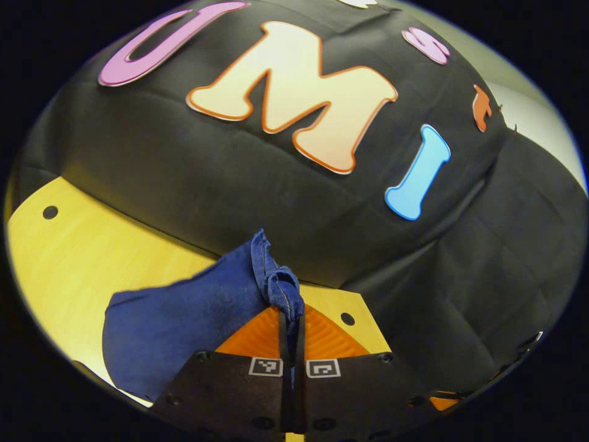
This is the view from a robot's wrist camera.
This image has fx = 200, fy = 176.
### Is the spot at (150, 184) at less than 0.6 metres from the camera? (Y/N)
Y

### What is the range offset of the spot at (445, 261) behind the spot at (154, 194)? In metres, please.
0.220 metres

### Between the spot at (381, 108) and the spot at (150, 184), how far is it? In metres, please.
0.474 metres

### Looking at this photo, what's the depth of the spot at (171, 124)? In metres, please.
0.244 metres

